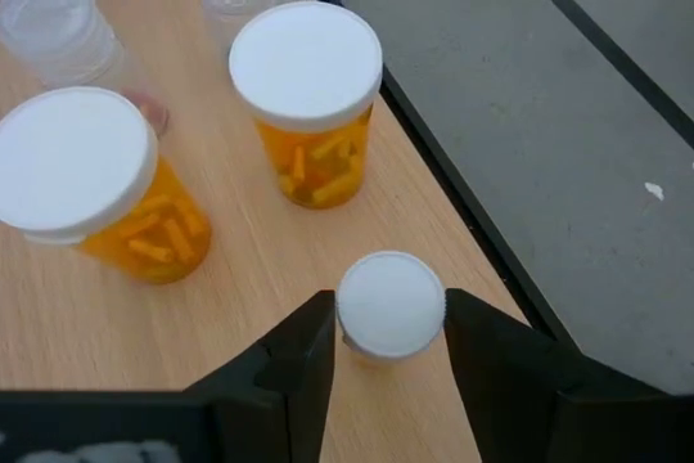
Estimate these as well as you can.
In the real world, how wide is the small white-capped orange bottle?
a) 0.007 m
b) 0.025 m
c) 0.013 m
b)
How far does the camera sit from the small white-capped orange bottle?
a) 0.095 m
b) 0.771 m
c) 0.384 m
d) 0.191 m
a)
